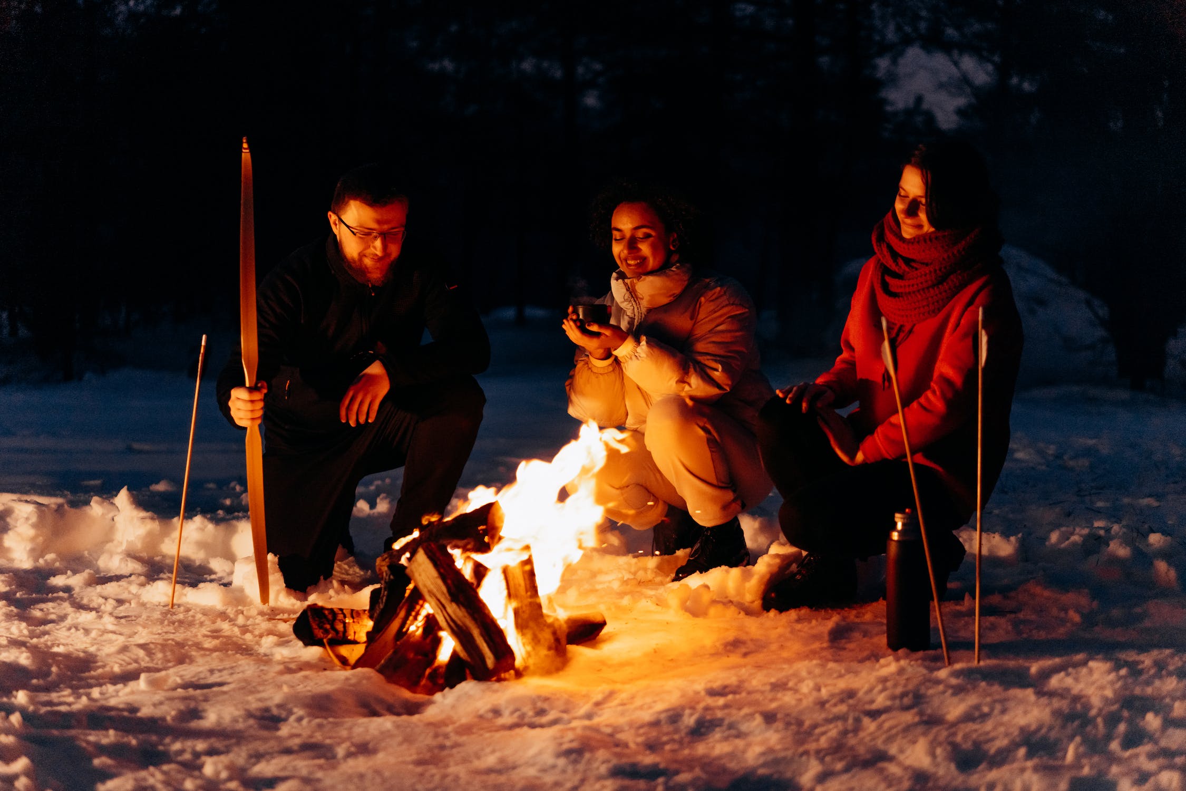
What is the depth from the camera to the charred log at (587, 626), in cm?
335.5
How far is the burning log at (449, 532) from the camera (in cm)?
335.2
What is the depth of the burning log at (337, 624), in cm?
328.7
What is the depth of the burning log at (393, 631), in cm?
315.2
